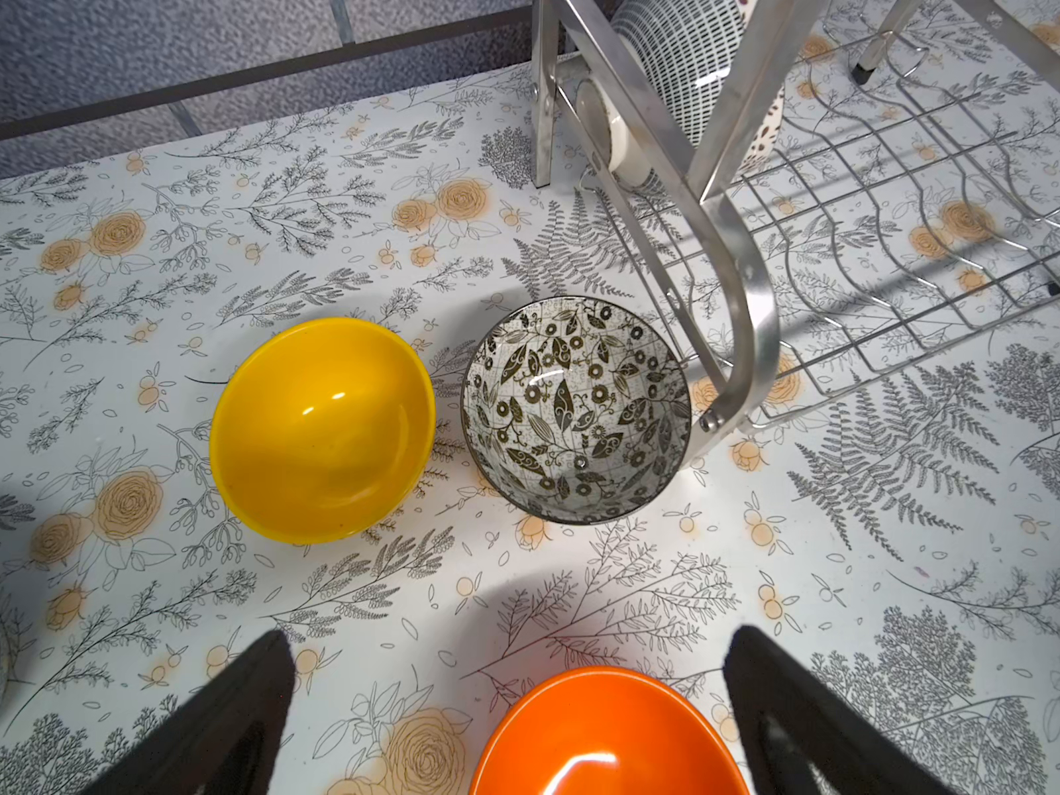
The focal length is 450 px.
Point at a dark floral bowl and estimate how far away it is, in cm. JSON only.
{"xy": [575, 387], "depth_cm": 28.2}
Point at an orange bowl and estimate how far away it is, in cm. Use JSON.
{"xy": [601, 733], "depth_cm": 21.1}
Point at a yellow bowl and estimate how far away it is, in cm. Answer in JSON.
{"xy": [323, 426], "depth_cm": 26.7}
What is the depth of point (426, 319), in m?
0.314
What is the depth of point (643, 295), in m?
0.322
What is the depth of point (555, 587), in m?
0.252
